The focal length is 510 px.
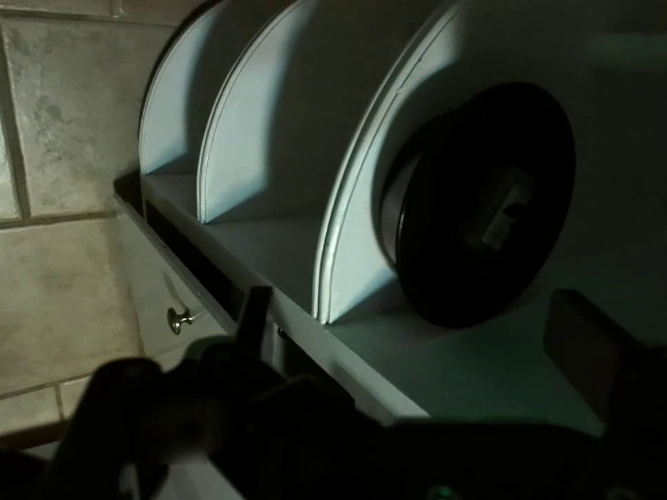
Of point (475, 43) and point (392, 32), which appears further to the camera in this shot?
point (392, 32)

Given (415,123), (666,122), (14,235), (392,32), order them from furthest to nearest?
(14,235) > (392,32) > (666,122) > (415,123)

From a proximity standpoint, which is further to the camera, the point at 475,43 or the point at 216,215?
the point at 216,215

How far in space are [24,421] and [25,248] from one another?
31.4 centimetres

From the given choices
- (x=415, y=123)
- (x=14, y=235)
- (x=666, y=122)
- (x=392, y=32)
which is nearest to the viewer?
(x=415, y=123)

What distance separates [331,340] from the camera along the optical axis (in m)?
0.381

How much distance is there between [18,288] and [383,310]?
2.205ft

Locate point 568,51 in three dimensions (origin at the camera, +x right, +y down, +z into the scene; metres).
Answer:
(0.193, -0.164, 0.430)

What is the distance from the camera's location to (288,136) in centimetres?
60.5

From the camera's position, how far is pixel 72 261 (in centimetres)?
83.5

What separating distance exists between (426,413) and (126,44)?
2.406ft

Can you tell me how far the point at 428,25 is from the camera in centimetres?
35.5

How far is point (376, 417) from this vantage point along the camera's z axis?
0.344 m

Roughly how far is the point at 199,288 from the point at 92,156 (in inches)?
17.02

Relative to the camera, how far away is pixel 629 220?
56.5 cm

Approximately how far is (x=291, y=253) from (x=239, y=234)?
0.271ft

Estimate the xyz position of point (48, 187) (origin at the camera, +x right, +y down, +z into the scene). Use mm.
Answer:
(-447, -98, 782)

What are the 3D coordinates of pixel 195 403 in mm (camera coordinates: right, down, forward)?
(-30, 33, 110)

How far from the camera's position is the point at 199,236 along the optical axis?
59.9 cm

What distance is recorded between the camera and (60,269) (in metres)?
0.828

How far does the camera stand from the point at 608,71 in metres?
0.464

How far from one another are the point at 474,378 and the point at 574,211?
242mm

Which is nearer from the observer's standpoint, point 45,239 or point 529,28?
point 529,28
